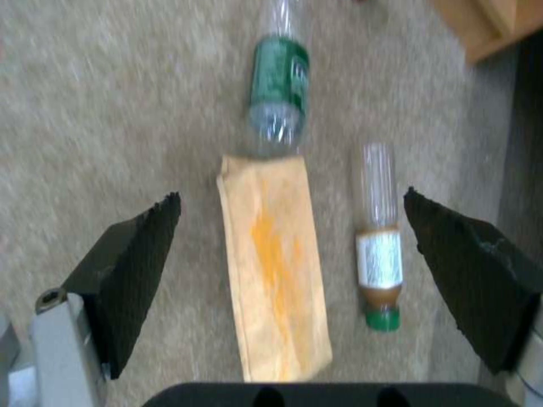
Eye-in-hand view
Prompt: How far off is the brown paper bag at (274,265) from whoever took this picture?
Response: 22.5 cm.

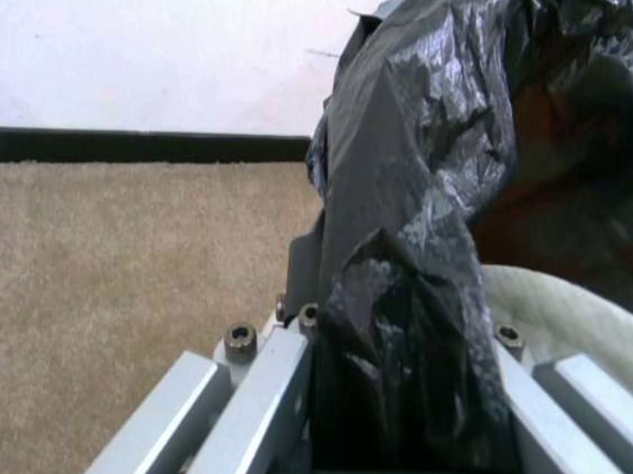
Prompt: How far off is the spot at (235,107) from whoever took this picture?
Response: 72.1 cm.

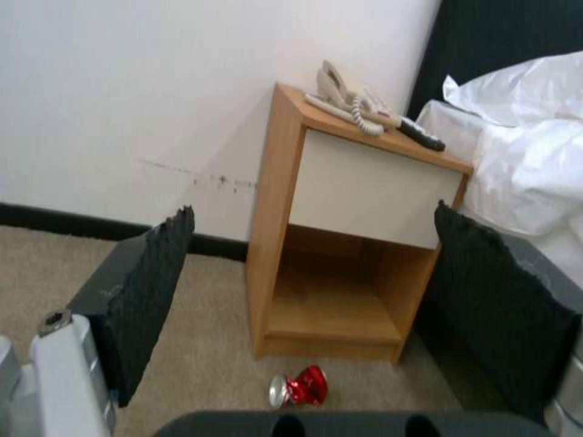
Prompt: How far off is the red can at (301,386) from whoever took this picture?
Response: 63.6 cm.

